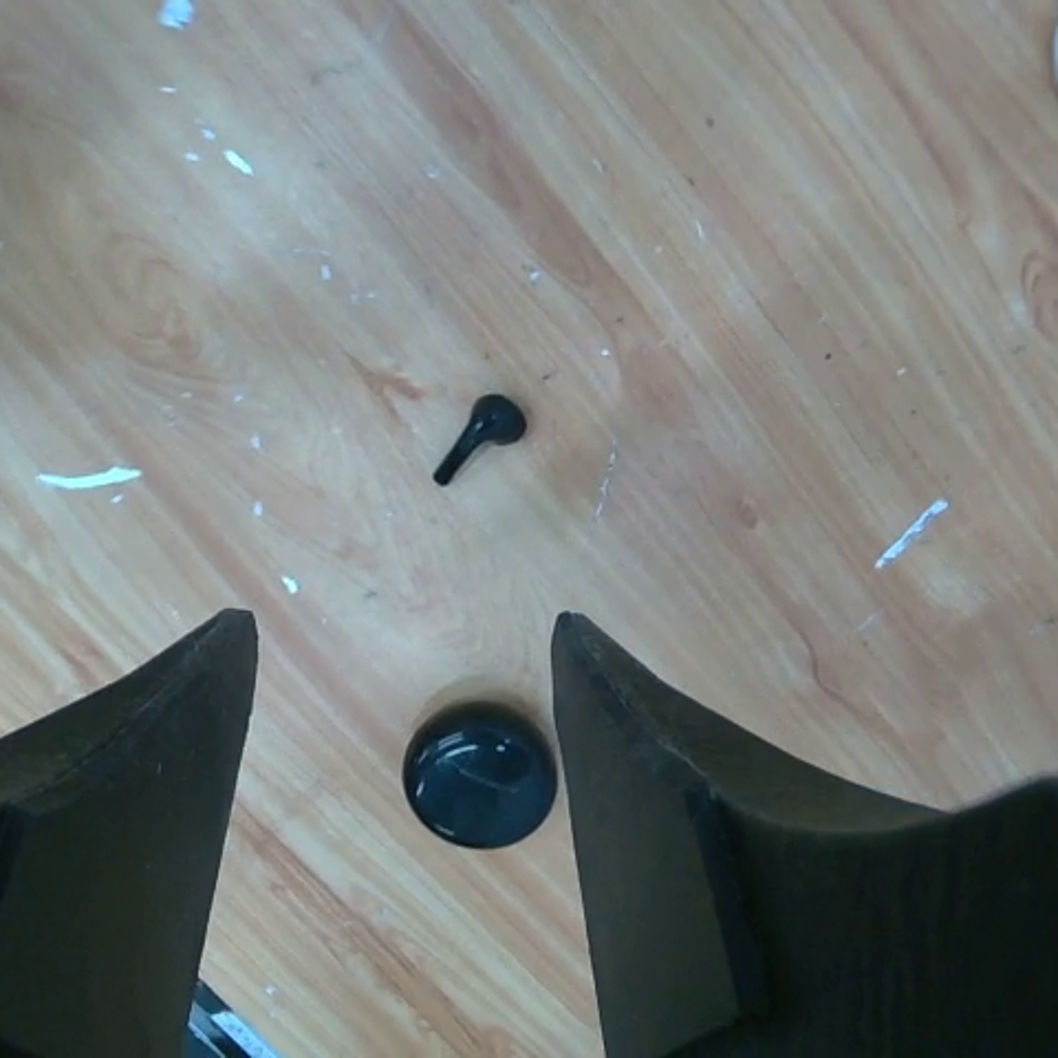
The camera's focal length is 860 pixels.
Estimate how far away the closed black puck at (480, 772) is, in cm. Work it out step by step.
Real size ~ 4.7 cm
Edge pixels: (480, 702), (480, 849)
Size in pixels = 849 - 702 = 147 px
Distance = focal length * real size / size in pixels = 860 * 4.7 / 147 = 27.5 cm
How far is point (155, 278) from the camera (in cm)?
25.0
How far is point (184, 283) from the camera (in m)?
0.25
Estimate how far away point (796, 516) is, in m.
0.25
